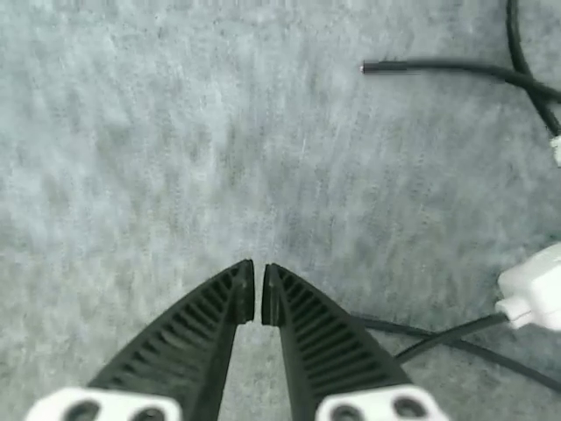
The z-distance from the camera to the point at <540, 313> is 0.133 meters.
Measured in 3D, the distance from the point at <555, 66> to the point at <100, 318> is 0.200 meters.
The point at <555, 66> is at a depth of 0.154 meters.
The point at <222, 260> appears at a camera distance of 0.152 meters.
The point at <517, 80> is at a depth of 0.152 meters.
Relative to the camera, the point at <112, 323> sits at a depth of 0.152 meters.
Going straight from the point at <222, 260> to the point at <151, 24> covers 0.091 meters.
